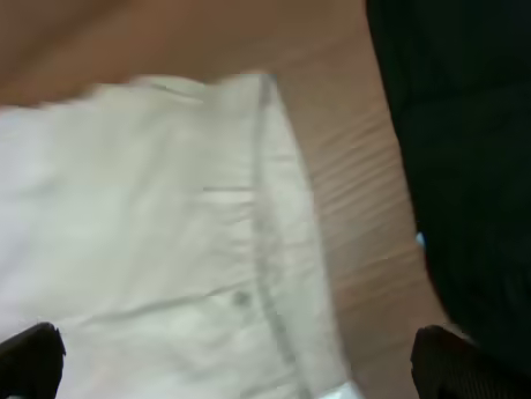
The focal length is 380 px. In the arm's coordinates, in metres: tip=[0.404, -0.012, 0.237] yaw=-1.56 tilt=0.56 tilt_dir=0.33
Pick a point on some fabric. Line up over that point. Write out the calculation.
Fabric: at (99, 214)
Going straight down, the gripper lands at: (290, 272)
Gap right in the image ≈ -0.201 m
Gap up in the image ≈ 0.056 m
Image right, in the arm's axes = (cos(yaw), sin(yaw)) = (cos(-1.56), sin(-1.56)) = (0.011, -1.000)
Image up, in the arm's axes = (-sin(yaw), cos(yaw)) = (1.000, 0.011)
Move = gap right · image right + gap up · image up = -0.201 · (0.011, -1.000) + 0.056 · (1.000, 0.011) = (0.054, 0.202) m
Goal = tip + move = (0.404, -0.012) + (0.054, 0.202) = (0.458, 0.190) m
Length of the move = √(0.054² + 0.202²) = 0.209 m
Already lined up (within 0.02 m)? 0.209 ≥ 0.02, so no
